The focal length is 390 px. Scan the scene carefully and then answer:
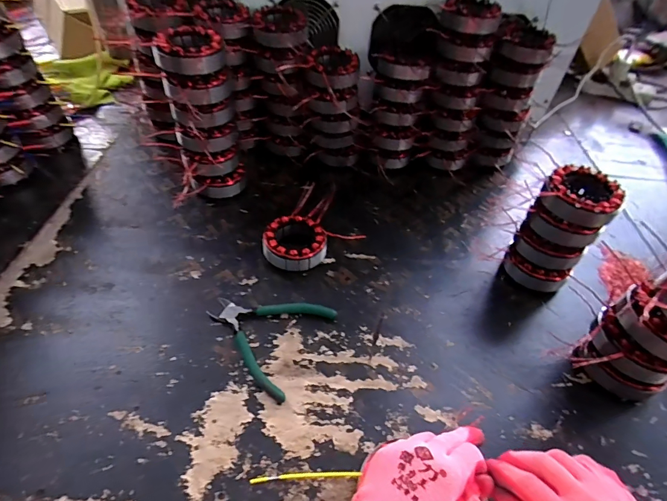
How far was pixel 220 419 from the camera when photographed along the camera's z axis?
0.398 meters

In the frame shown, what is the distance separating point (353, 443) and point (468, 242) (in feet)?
1.172

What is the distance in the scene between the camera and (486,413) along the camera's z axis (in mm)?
423

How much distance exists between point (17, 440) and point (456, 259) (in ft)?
1.814

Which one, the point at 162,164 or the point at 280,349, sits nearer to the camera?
the point at 280,349

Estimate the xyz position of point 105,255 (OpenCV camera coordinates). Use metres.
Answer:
(-0.311, 0.006, 0.532)

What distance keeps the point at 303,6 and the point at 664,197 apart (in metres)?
0.725

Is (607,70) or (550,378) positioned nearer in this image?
(550,378)

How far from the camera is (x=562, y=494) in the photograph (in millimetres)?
289

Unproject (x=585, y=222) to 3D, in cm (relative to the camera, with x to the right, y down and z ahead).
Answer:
(30.4, -3.4, 47.0)

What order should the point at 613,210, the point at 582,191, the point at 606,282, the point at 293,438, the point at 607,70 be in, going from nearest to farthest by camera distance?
the point at 293,438, the point at 613,210, the point at 582,191, the point at 606,282, the point at 607,70

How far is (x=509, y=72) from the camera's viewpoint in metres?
0.618

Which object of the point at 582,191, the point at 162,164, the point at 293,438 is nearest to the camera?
the point at 293,438

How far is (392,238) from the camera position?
1.952 ft

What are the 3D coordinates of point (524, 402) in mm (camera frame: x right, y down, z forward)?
(211, 168, 432)

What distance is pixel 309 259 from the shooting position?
1.739ft

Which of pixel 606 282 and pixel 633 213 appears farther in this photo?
pixel 633 213

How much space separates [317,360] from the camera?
17.94 inches

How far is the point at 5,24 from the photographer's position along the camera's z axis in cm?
54.2

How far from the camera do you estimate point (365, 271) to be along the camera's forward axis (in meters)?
0.558

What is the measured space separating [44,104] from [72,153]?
89 mm

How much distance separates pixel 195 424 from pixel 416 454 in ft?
0.730

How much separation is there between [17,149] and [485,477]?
737 mm
